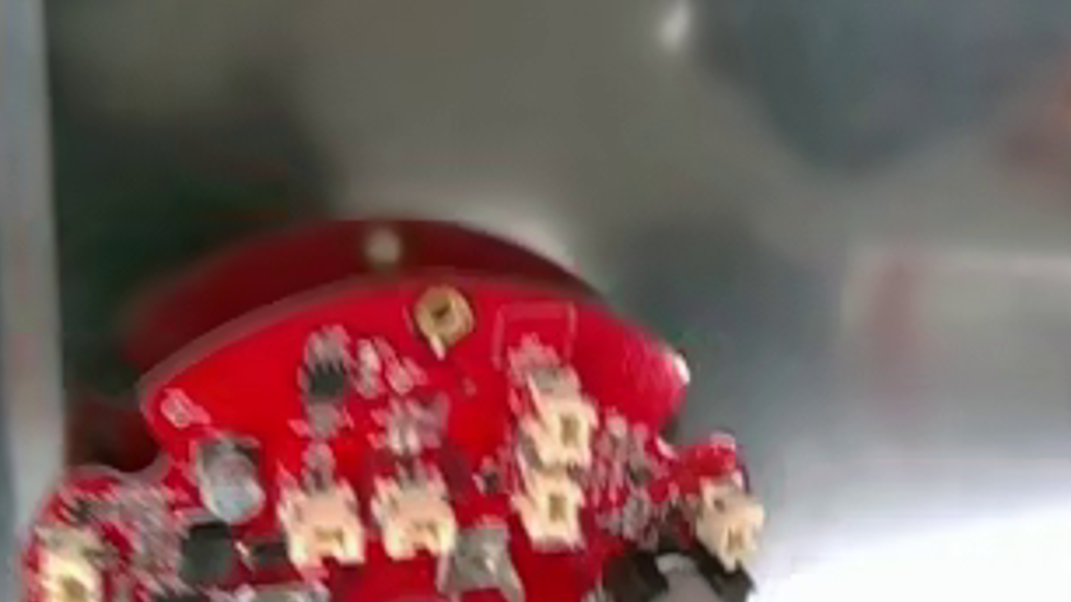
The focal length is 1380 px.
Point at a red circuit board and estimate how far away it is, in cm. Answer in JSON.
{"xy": [435, 390], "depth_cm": 15.9}
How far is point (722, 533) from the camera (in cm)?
17.4
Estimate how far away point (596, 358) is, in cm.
16.5
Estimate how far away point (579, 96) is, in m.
0.171
